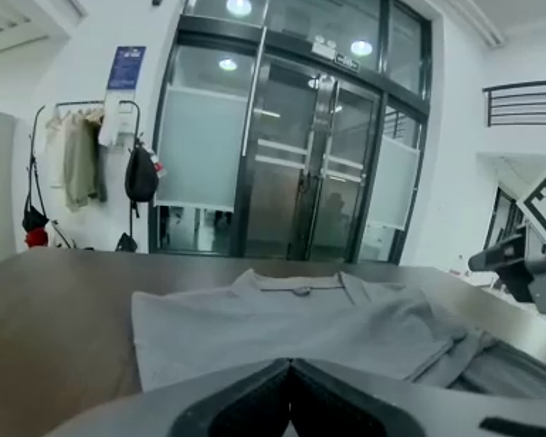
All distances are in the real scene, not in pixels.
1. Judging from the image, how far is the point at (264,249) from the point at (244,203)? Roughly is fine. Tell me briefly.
I'd say 0.6 meters.
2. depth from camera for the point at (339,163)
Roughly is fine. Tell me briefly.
2.6 meters, roughly.
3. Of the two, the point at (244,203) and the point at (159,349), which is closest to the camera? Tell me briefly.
Pretty sure it's the point at (159,349).
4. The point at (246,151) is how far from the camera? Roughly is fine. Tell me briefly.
It's 2.3 meters away.
